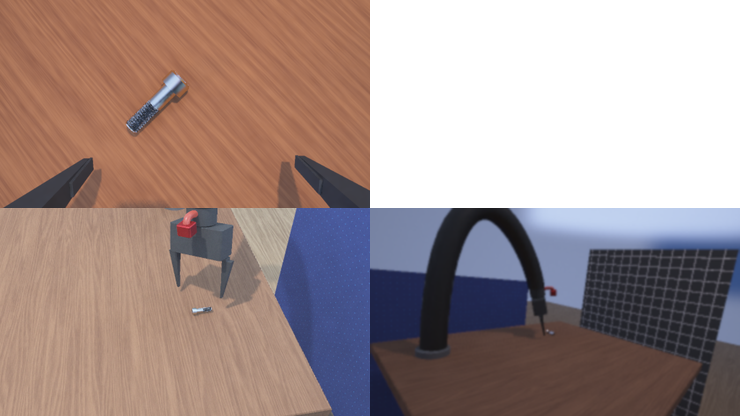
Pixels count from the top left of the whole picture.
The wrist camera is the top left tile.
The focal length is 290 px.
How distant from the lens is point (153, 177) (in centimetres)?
18.4

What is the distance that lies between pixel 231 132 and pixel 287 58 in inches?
2.21

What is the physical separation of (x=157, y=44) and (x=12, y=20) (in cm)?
10.9

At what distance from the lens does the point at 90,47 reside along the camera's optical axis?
0.197 metres

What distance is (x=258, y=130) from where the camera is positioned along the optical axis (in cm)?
17.5

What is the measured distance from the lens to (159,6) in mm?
191

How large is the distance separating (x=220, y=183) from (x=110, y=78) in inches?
3.86

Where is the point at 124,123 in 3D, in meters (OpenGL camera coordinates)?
(-0.039, -0.013, -0.190)

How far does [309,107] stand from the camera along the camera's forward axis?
171 mm

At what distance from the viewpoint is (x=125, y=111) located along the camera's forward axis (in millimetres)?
190

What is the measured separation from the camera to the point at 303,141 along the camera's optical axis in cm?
17.1

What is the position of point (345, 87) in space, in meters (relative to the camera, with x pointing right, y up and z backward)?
(0.093, 0.010, -0.169)

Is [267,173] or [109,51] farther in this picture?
[109,51]

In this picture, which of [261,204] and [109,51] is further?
[109,51]

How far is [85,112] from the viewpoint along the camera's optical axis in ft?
0.639

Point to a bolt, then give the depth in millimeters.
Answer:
(157,100), 174 millimeters

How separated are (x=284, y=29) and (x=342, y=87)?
0.157 ft
